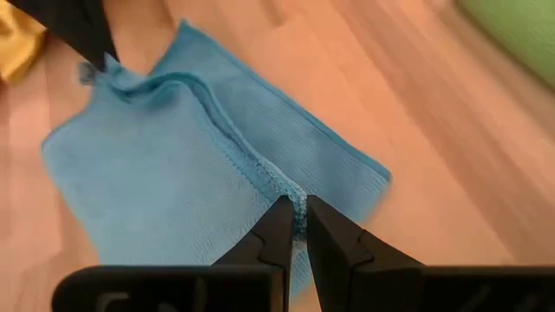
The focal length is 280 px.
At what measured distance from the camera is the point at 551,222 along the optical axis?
132 millimetres

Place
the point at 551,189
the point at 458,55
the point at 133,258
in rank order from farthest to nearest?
the point at 133,258
the point at 458,55
the point at 551,189

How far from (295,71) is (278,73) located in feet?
0.040

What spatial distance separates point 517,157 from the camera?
0.475 ft

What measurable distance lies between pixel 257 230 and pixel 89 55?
18.9 cm

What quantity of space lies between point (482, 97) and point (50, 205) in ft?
1.020

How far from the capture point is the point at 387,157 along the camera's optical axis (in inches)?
6.36

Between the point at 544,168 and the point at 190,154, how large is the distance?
21.7cm

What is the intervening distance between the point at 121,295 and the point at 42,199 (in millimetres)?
254

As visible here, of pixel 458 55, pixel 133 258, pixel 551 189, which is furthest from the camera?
pixel 133 258

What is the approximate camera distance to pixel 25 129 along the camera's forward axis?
254 millimetres

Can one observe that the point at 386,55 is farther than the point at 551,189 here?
Yes

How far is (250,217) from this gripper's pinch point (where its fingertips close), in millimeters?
94

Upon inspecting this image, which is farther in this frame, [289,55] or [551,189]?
[289,55]

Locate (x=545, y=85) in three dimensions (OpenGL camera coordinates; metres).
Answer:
(0.145, 0.039, -0.151)

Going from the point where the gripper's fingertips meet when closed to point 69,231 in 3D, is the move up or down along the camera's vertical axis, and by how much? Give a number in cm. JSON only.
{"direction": "down", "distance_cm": 3.7}

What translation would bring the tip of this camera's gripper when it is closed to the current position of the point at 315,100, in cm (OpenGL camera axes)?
(1.5, 5.6, -7.5)

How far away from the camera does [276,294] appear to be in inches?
1.68

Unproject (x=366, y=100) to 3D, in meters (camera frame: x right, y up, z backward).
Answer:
(0.056, 0.036, -0.176)

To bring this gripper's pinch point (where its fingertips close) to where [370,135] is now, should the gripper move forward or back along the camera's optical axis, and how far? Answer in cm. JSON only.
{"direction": "forward", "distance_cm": 5.8}

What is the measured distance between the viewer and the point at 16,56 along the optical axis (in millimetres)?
267

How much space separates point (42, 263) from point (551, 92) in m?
0.343

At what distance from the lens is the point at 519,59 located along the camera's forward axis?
15.7cm

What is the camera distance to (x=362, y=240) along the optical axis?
6.9 cm

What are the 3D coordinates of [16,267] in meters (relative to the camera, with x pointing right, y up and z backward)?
(-0.195, -0.083, -0.209)

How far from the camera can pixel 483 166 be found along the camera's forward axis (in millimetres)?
148
